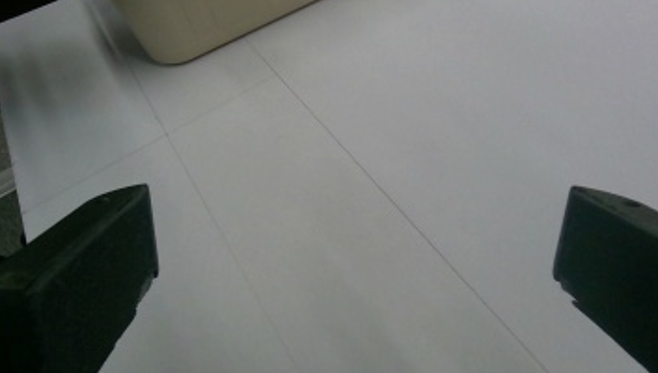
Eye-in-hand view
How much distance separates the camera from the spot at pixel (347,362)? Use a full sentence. Measured from the camera, the spot at pixel (347,362) is 7.6 inches away.
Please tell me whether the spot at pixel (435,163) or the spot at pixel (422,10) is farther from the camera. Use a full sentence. Of the spot at pixel (435,163) and the spot at pixel (422,10), the more remote from the camera is the spot at pixel (422,10).
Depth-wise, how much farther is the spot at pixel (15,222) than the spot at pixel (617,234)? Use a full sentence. The spot at pixel (15,222) is farther from the camera than the spot at pixel (617,234) by 39.3 inches.
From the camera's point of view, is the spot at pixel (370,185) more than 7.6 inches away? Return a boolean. true
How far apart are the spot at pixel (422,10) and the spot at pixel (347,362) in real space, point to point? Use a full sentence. As the crow flies, the spot at pixel (422,10) to the spot at pixel (347,362) is 10.5 inches.
